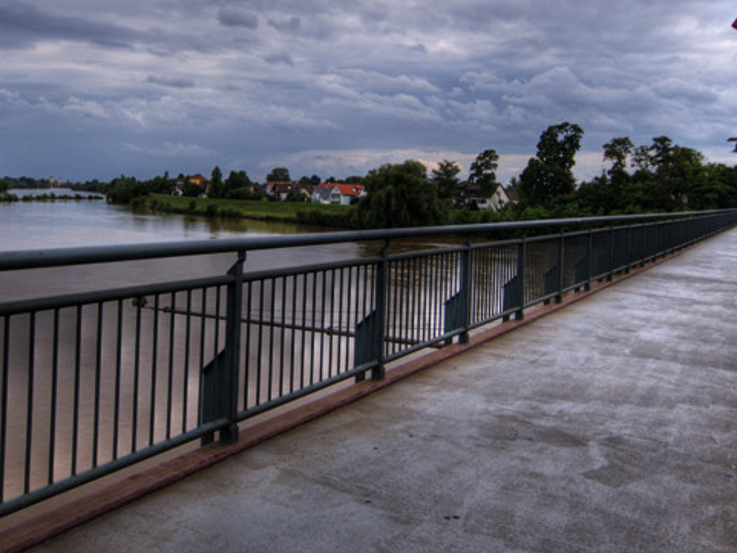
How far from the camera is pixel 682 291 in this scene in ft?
38.7

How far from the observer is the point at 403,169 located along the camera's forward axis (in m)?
71.6

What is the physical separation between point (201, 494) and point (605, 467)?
2022mm

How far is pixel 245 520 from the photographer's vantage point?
3185 mm

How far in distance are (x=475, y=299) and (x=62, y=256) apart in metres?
4.96

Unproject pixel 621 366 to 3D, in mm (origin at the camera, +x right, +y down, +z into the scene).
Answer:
(1954, 699, 6434)

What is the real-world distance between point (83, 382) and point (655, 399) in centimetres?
1852

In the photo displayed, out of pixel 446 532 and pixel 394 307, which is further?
pixel 394 307

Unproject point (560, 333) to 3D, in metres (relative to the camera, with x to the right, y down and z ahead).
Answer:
(1.81, 0.53, 7.81)

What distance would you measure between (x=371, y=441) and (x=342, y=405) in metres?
0.66

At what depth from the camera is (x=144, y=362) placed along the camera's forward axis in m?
31.5

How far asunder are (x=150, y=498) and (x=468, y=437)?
73.0 inches

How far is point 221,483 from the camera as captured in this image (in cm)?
355

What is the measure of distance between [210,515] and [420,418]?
184 centimetres

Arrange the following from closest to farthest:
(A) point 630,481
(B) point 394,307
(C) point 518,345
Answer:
(A) point 630,481 < (B) point 394,307 < (C) point 518,345

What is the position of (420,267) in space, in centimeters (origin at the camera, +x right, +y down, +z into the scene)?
(41, -8, 653)

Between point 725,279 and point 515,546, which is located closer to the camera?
point 515,546

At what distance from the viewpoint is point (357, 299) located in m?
5.46

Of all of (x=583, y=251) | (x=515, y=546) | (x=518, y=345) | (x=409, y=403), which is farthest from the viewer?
(x=583, y=251)

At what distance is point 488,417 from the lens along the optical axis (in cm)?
485

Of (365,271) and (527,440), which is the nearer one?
(527,440)

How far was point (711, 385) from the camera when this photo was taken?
19.8ft

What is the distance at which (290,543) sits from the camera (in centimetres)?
302
